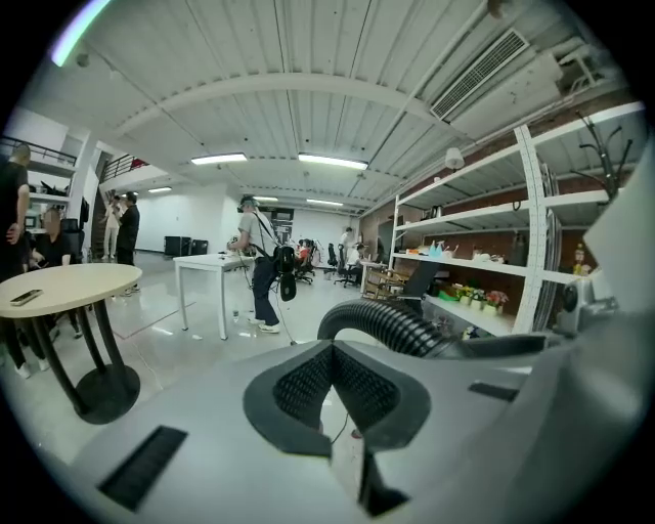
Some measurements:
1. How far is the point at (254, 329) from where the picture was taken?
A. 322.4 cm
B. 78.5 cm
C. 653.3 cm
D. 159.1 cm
D. 159.1 cm
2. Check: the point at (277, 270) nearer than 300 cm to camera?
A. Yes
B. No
A. Yes
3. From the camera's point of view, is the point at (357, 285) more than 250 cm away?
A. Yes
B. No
A. Yes
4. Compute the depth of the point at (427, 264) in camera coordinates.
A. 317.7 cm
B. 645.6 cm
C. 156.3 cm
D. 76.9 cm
C. 156.3 cm
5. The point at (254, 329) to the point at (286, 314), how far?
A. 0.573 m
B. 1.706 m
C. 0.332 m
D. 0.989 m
A. 0.573 m
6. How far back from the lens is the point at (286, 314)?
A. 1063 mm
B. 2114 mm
B. 2114 mm
